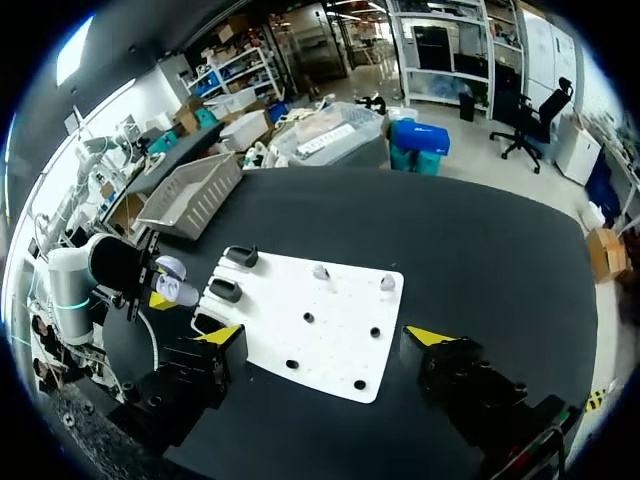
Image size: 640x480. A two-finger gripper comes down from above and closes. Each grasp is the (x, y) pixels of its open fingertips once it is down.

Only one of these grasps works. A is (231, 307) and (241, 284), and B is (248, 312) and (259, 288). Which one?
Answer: A

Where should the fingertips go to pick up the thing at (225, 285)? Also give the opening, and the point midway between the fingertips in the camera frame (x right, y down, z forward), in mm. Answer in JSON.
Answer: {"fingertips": [[224, 307], [236, 280]], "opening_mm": 47, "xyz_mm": [-141, 64, 288]}

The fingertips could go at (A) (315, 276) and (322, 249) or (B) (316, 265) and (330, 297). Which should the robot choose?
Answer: B

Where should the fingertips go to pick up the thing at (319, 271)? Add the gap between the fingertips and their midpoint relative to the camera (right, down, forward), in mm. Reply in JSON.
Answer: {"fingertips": [[311, 287], [335, 272]], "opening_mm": 36, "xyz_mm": [-1, 36, 261]}

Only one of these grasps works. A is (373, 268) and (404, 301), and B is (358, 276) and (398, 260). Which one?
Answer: A

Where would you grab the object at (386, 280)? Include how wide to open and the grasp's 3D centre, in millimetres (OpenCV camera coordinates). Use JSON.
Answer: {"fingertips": [[378, 274], [397, 295]], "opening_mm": 35, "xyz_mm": [75, 40, 240]}

